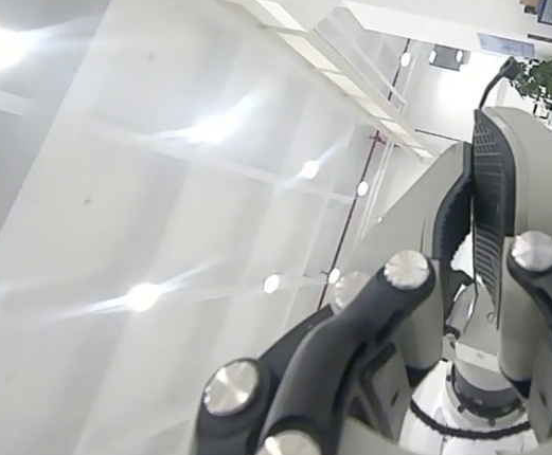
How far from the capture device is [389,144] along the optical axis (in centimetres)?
827.6

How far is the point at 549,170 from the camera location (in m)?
0.088

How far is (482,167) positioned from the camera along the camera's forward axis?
4.10 inches

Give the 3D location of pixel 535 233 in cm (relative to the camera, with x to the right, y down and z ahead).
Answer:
(4.6, 0.2, 7.9)

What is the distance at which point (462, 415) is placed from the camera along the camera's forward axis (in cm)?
37.4

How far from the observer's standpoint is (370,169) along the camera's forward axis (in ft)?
27.303

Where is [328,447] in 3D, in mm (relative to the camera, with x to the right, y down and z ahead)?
(8, 29, 72)

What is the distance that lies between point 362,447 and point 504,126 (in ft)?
0.226

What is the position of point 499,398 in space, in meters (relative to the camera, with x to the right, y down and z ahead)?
(0.162, 0.131, 0.346)

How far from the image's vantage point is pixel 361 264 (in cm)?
9.7

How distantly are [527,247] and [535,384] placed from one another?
27 millimetres

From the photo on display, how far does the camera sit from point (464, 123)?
23.503 feet

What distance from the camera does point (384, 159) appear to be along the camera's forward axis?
8.291 m

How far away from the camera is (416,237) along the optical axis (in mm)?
97
